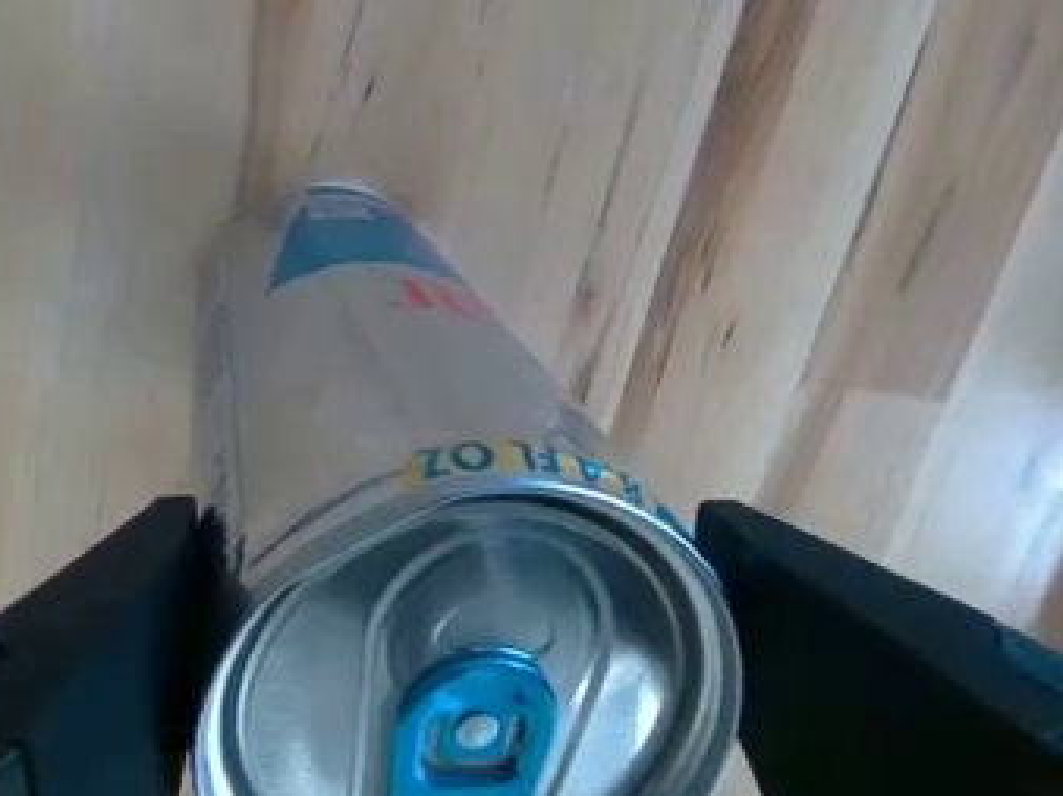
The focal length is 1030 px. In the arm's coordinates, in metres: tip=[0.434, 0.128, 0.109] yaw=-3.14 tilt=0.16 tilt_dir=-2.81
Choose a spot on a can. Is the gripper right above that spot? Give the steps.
Can: pixel (470, 709)
Where the gripper would land: (479, 544)
Error right in the image ~ -0.006 m
Error up in the image ~ -0.005 m
Image right, in the arm's axes = (cos(yaw), sin(yaw)) = (cos(-3.14), sin(-3.14)) = (-1.000, -0.002)
Image up, in the arm's axes = (-sin(yaw), cos(yaw)) = (0.002, -1.000)
Move = error right * image right + error up * image up = -0.006 * (-1.000, -0.002) + (-0.005) * (0.002, -1.000) = (0.006, 0.005) m
Target = tip + move = (0.434, 0.128) + (0.006, 0.005) = (0.440, 0.133) m
Distance to move = sqrt(0.006**2 + 0.005**2) = 0.008 m
Lined up (within 0.02 m)? 0.008 < 0.02, so yes
